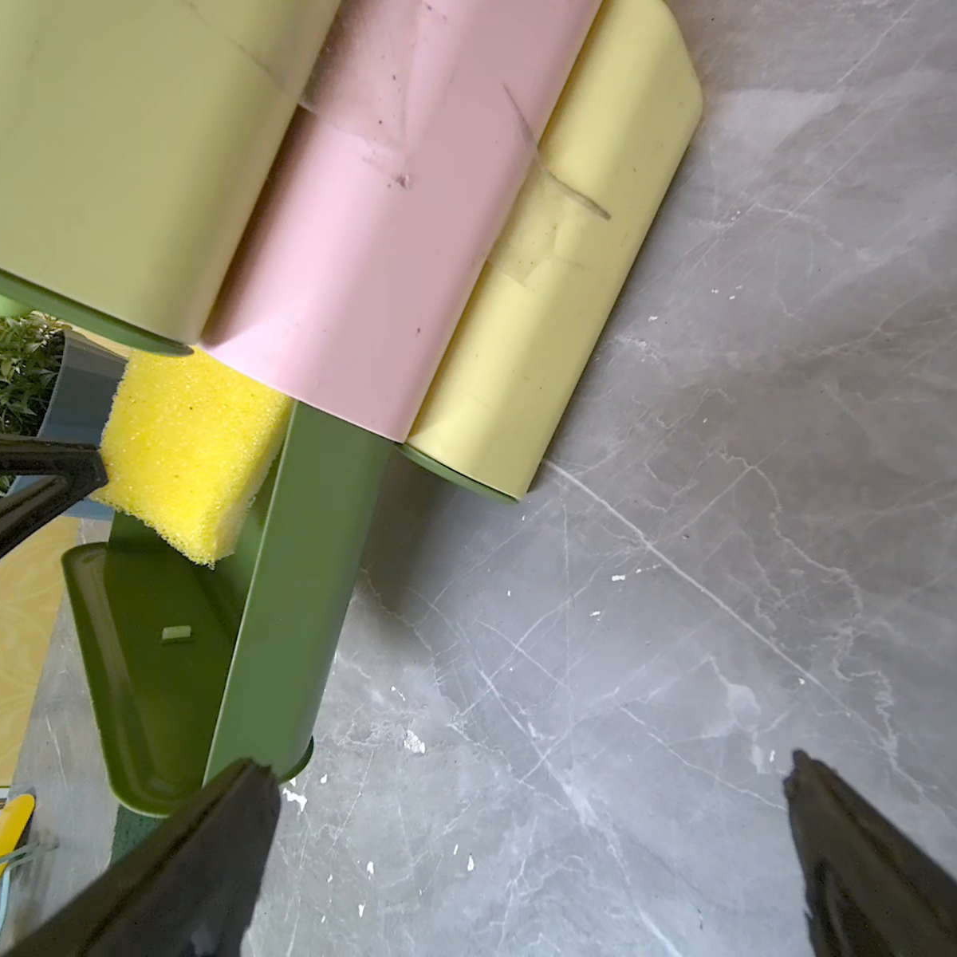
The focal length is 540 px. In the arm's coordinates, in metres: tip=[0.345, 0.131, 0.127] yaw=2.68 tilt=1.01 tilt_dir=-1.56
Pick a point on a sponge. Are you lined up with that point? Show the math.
Sponge: pixel (198, 423)
Where the gripper would land if it went straight down: (726, 758)
Error right in the picture ≈ -0.159 m
Error up in the picture ≈ 0.114 m
Picture right, in the arm's axes = (cos(yaw), sin(yaw)) = (cos(2.68), sin(2.68)) = (-0.895, 0.445)
Picture up, in the arm's axes = (-sin(yaw), cos(yaw)) = (-0.445, -0.895)
Move = error right × picture right + error up × picture up = -0.159 × (-0.895, 0.445) + 0.114 × (-0.445, -0.895) = (0.092, -0.173) m
New position = tip + move = (0.345, 0.131) + (0.092, -0.173) = (0.437, -0.042) m
Length of the move = √(0.092² + (-0.173)²) = 0.196 m
Lined up (within 0.02 m)? 0.196 ≥ 0.02, so no
